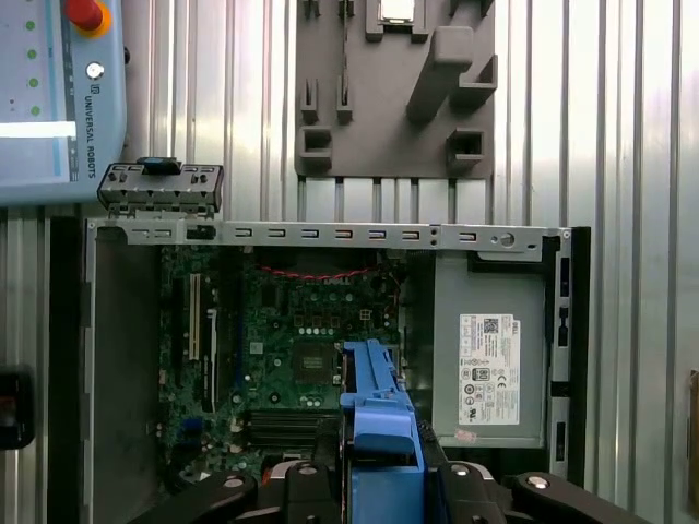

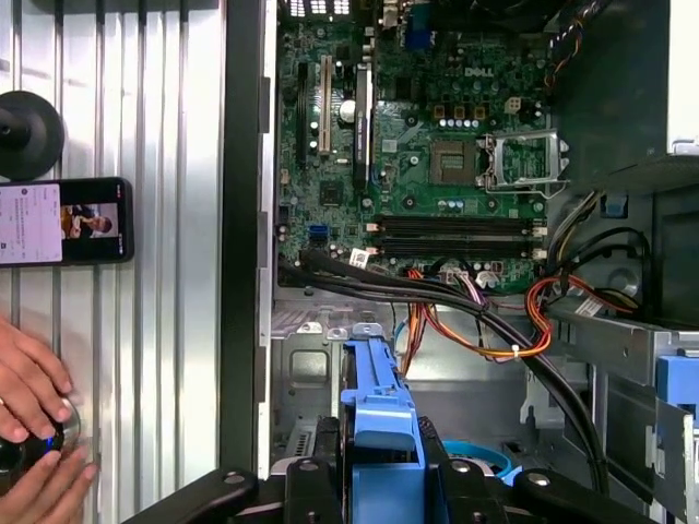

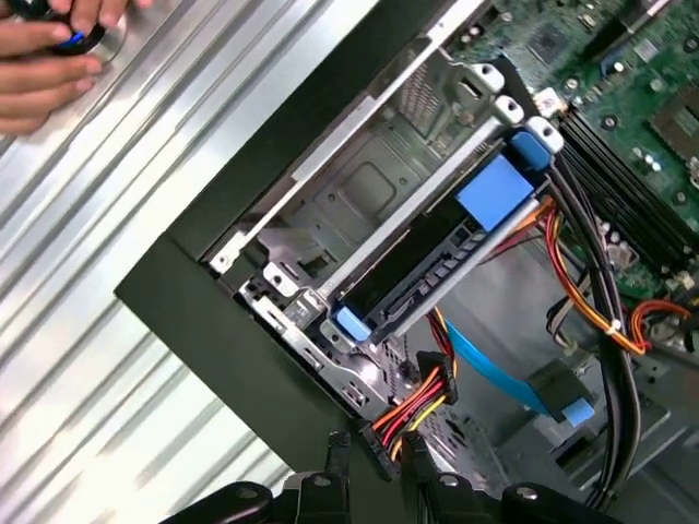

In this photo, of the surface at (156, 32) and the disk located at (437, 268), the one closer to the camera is the disk located at (437, 268).
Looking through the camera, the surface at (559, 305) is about 28 cm away.
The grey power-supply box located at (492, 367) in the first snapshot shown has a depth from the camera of 30 cm.
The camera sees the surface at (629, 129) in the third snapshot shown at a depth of 31 cm.
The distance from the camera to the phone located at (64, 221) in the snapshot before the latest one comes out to 40 cm.
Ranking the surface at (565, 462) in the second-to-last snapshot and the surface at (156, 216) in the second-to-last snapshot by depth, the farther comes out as the surface at (156, 216) in the second-to-last snapshot.
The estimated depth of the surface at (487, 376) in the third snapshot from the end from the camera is 30 cm.
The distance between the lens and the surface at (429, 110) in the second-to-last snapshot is 39 cm.
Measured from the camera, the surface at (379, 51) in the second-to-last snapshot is 39 cm away.
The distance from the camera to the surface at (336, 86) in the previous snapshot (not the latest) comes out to 39 cm.
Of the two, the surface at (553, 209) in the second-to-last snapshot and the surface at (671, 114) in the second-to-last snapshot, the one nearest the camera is the surface at (671, 114) in the second-to-last snapshot.
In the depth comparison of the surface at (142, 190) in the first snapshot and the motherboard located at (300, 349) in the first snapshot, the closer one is the surface at (142, 190) in the first snapshot.
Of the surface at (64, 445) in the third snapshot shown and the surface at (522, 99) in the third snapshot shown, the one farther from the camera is the surface at (64, 445) in the third snapshot shown.
